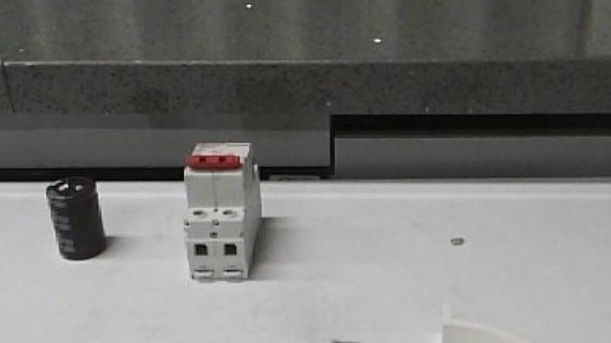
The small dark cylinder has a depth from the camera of 48cm.
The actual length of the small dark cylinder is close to 5cm.
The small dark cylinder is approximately 3cm in width.
